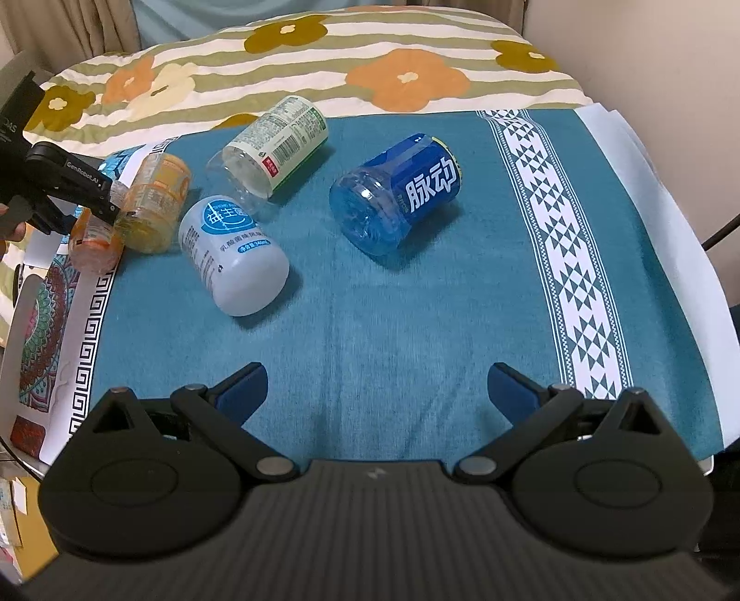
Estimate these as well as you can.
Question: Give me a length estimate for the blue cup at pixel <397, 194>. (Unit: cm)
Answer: 10.5 cm

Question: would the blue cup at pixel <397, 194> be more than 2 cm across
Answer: yes

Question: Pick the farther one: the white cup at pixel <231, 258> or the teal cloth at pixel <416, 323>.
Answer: the teal cloth

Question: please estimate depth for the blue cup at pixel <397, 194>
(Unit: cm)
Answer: 22.2 cm

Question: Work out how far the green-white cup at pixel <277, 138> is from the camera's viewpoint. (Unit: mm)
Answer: 261 mm

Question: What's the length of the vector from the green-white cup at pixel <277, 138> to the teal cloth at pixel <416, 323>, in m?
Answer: 0.186 m

